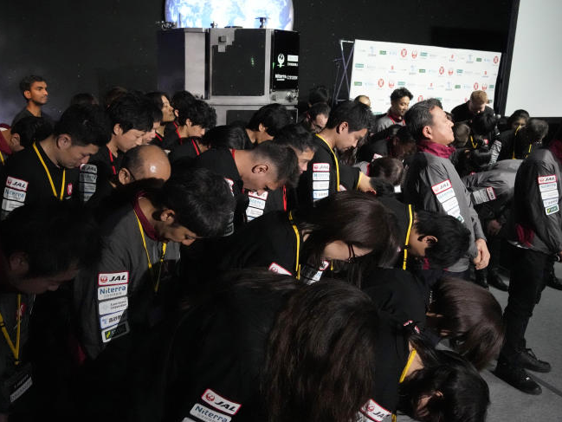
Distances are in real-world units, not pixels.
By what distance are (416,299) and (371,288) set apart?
0.17 m

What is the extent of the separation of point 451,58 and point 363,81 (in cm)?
169

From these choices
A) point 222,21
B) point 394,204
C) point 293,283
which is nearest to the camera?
point 293,283

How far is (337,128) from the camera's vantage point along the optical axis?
3175mm

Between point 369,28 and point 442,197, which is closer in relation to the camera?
point 442,197

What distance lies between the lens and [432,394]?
120cm

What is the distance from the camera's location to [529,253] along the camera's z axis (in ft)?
9.35

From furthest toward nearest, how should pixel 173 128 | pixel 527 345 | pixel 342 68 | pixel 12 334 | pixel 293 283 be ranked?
pixel 342 68 → pixel 173 128 → pixel 527 345 → pixel 12 334 → pixel 293 283

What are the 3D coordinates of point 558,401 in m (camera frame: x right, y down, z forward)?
(1.53, 1.06, 2.86)

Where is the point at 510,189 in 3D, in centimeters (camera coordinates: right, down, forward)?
(182, -17, 410)

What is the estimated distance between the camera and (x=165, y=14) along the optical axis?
604 centimetres

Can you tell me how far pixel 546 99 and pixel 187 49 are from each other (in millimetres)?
6533

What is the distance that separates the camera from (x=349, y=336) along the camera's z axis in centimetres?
100

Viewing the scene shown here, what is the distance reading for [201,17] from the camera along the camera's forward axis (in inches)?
228

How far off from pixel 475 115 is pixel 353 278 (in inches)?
185

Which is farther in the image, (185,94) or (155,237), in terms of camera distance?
(185,94)

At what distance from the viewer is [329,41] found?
24.1 feet

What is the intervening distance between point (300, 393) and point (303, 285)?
0.23 m

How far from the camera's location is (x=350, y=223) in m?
1.78

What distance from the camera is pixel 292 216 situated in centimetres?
193

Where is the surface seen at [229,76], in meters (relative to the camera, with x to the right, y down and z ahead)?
(-0.48, -1.24, 4.70)

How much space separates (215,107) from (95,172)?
197 cm

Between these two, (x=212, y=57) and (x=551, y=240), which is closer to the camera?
(x=551, y=240)
